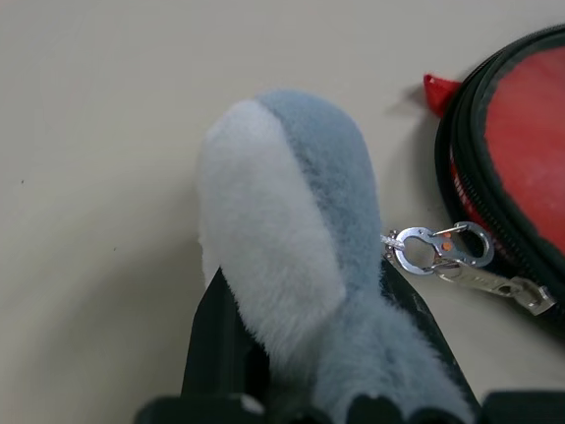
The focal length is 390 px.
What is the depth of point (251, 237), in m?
0.066
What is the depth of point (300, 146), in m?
0.069
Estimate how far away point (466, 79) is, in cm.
18.1
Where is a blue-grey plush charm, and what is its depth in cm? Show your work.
Location: (290, 224)
Opposite edges: (242, 101), (358, 395)
Apparent span = √((358 − 242)² + (395 − 101)²) = 316 px
Physical span ≈ 5.5 cm
Distance = focal length × physical span ÷ apparent span = 390 × 5.5 ÷ 316 = 6.8 cm
